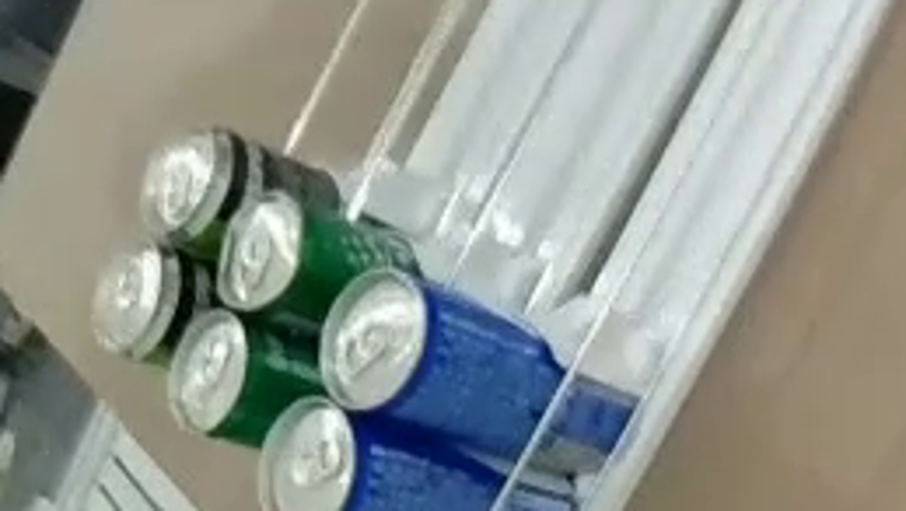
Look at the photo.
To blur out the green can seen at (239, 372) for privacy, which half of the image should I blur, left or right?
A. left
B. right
A.
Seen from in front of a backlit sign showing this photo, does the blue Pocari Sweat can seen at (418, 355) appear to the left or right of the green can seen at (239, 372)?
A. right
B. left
A.
